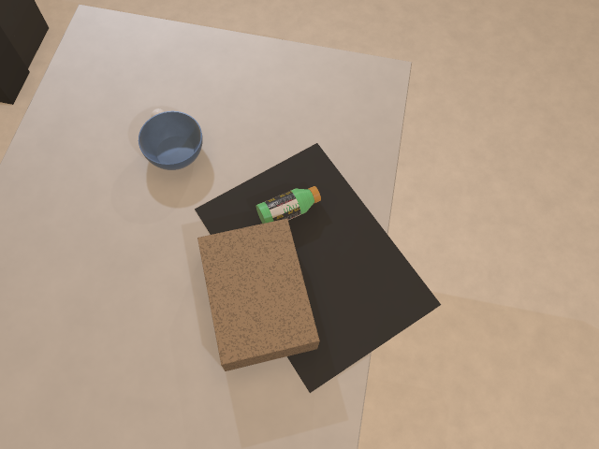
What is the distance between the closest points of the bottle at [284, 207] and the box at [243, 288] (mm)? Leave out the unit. 8
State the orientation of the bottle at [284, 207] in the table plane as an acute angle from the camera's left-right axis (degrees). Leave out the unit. 26
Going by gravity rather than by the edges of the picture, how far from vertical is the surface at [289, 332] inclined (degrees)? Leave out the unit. 90
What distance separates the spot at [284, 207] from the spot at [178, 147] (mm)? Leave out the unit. 264
